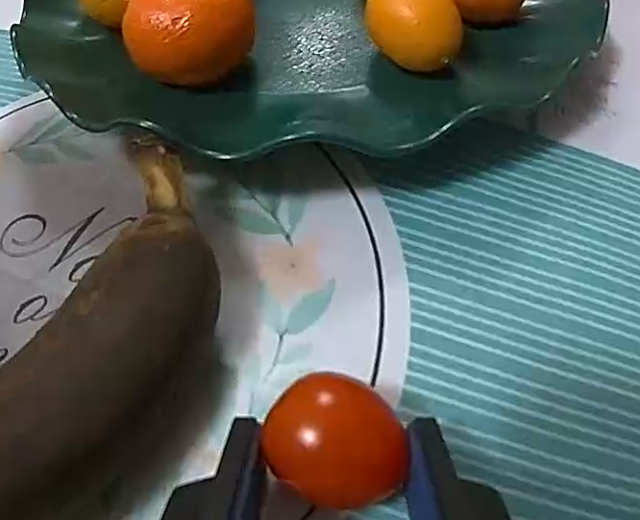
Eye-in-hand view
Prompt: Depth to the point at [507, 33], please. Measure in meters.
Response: 0.205 metres

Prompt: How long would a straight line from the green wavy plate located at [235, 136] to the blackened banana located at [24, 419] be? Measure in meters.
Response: 0.097 metres

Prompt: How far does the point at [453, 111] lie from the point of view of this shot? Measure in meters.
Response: 0.164 metres

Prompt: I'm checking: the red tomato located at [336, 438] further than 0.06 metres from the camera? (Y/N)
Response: Y

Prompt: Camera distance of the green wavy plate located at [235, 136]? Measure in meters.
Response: 0.164 metres

